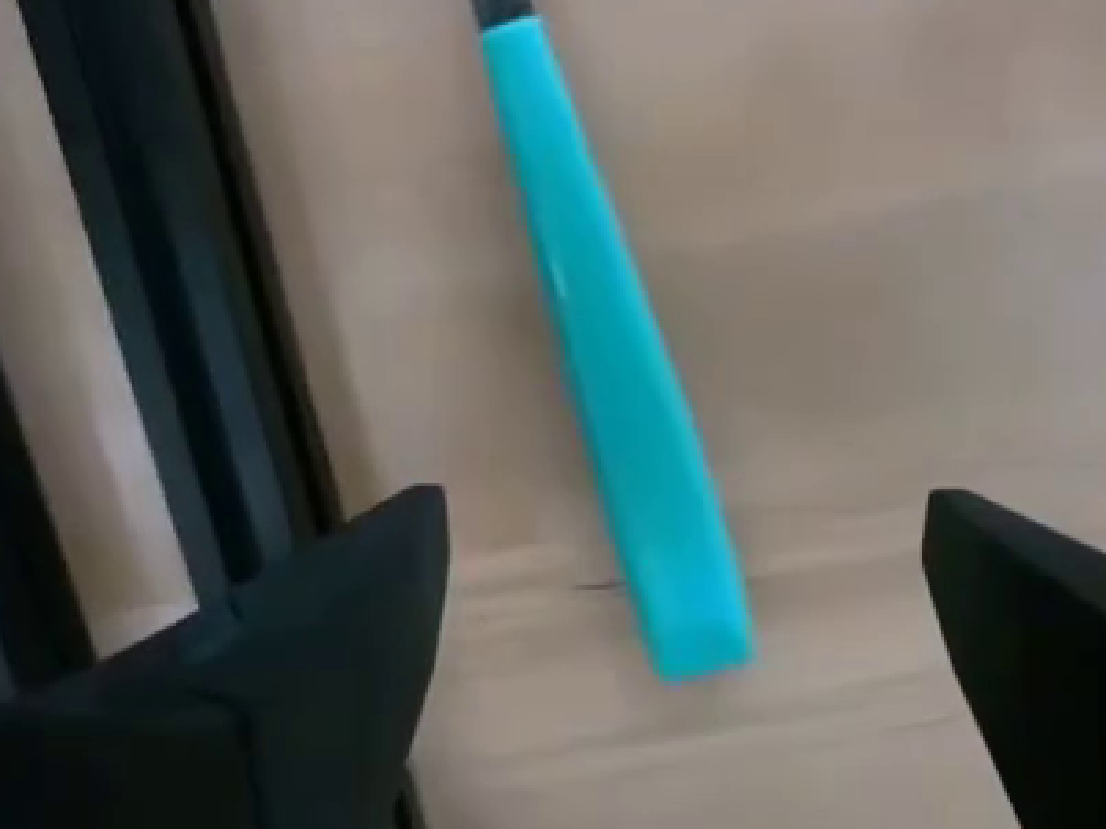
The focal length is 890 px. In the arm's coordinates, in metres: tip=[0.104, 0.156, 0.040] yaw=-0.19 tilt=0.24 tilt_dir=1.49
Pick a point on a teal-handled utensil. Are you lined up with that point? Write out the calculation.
Teal-handled utensil: at (610, 415)
Where the gripper would land: (689, 471)
Error right in the image ≈ -0.013 m
Error up in the image ≈ 0.010 m
Image right, in the arm's axes = (cos(yaw), sin(yaw)) = (cos(-0.19), sin(-0.19)) = (0.982, -0.189)
Image up, in the arm's axes = (-sin(yaw), cos(yaw)) = (0.189, 0.982)
Move = error right × image right + error up × image up = -0.013 × (0.982, -0.189) + 0.010 × (0.189, 0.982) = (-0.011, 0.012) m
Target = tip + move = (0.104, 0.156) + (-0.011, 0.012) = (0.093, 0.168) m
Length of the move = √((-0.011)² + 0.012²) = 0.016 m
Lined up (within 0.02 m)? 0.016 < 0.02, so yes
